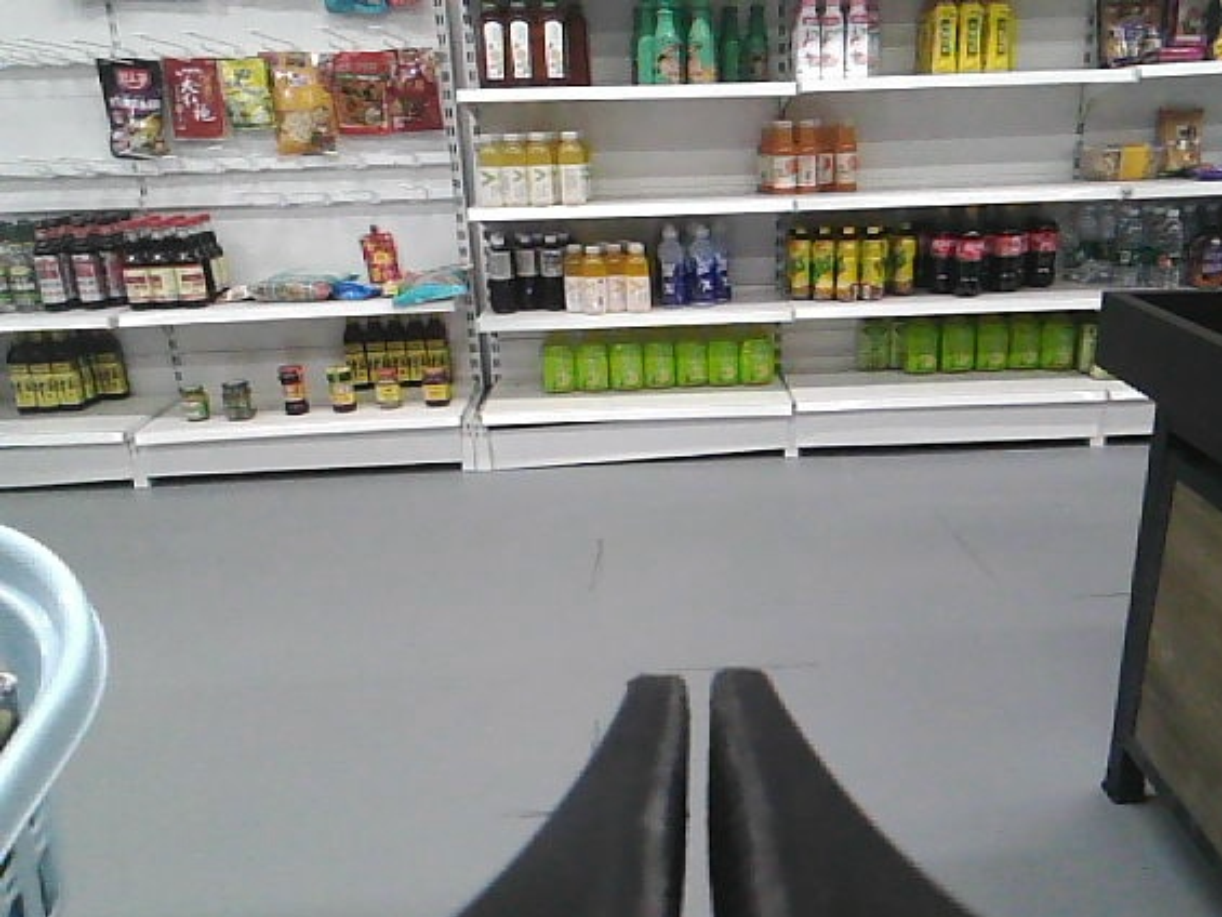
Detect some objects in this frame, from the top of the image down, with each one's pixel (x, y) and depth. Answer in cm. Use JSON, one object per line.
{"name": "small can", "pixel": [340, 381], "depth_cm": 303.2}
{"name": "small can", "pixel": [293, 381], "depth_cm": 302.8}
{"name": "small can", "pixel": [236, 394], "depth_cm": 304.1}

